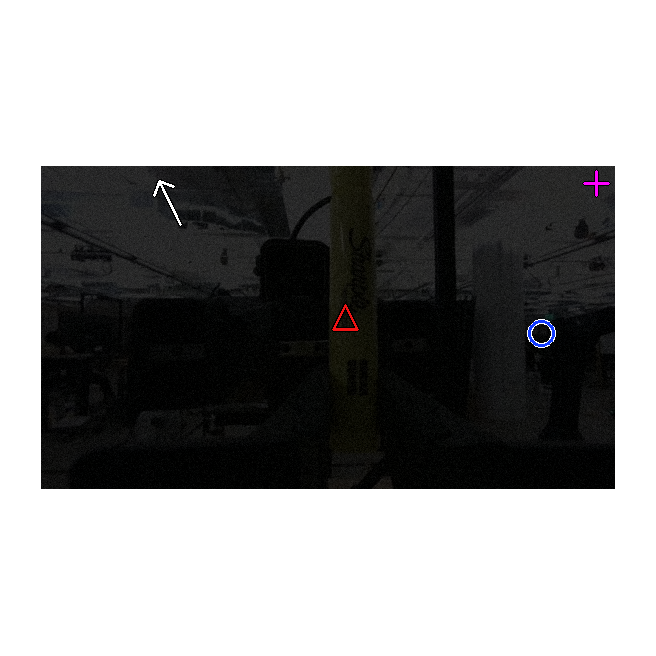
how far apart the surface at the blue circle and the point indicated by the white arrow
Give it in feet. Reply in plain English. 19.5 feet
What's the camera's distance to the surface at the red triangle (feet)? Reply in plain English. The surface at the red triangle sits about 0.3 feet away.
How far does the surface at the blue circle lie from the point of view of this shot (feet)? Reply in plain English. The depth is 15.9 feet.
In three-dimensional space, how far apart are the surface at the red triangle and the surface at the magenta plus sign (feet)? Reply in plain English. It's about 14.8 feet.
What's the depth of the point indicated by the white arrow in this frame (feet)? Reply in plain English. Close to 10.4 feet.
